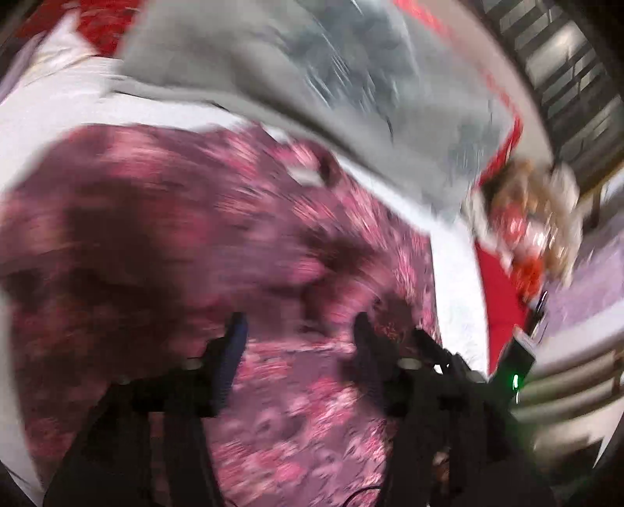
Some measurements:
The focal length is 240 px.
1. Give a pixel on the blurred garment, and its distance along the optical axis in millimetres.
[195, 233], 169 mm
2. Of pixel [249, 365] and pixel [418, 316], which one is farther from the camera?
pixel [418, 316]
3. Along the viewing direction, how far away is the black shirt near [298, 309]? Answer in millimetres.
not in the image
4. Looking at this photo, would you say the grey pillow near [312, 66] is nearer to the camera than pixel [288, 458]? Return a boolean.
false
